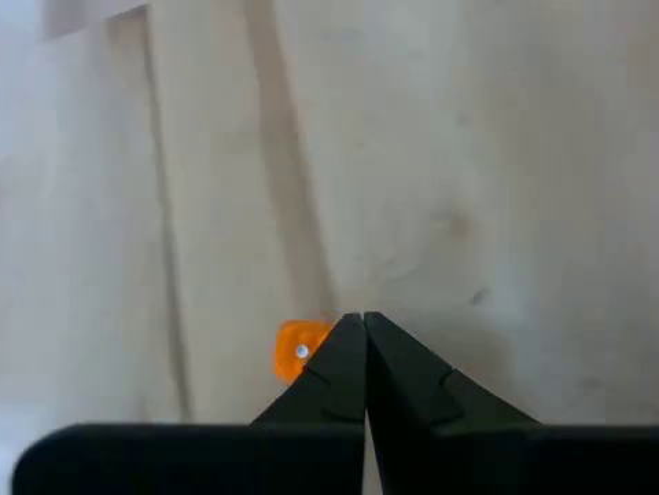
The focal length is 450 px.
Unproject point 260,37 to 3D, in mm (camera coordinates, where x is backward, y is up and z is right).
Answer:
(-138, 65, -22)

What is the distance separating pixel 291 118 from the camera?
128 mm

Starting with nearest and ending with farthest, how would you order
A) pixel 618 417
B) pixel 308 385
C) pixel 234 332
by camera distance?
pixel 308 385 < pixel 618 417 < pixel 234 332

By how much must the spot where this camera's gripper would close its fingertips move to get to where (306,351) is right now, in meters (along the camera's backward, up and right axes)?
(0.005, -0.004, -0.014)

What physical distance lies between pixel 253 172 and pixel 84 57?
0.267 ft

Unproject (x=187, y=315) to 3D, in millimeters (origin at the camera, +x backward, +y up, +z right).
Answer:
(-119, -18, -38)

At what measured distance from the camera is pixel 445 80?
0.398ft

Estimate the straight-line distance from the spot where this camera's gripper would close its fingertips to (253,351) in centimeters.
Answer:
2.9

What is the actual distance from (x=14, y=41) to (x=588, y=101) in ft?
0.629

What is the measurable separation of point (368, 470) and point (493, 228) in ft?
0.209

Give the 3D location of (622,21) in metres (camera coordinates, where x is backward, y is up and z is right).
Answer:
(-0.115, 0.058, 0.076)

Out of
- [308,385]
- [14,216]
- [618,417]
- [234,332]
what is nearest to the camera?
[308,385]

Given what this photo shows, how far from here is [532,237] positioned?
0.106 meters

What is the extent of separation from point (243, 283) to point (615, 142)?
0.325 ft

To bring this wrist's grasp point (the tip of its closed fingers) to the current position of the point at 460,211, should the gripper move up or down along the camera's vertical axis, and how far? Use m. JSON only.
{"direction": "up", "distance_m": 0.029}

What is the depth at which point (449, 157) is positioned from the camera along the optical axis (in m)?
0.115

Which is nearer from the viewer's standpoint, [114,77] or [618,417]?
[618,417]

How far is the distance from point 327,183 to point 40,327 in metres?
0.093

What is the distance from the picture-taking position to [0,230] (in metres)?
0.140

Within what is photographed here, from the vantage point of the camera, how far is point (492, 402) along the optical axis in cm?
6.5

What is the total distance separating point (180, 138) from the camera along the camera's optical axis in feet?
0.441

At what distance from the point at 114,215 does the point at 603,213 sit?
0.131 metres

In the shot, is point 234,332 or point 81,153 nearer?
point 234,332

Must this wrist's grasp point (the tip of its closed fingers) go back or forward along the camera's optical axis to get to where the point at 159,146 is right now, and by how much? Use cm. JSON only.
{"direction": "forward", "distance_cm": 2.6}

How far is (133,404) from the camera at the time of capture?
115 millimetres

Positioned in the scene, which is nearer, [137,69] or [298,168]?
[298,168]

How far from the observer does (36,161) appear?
14.4 cm
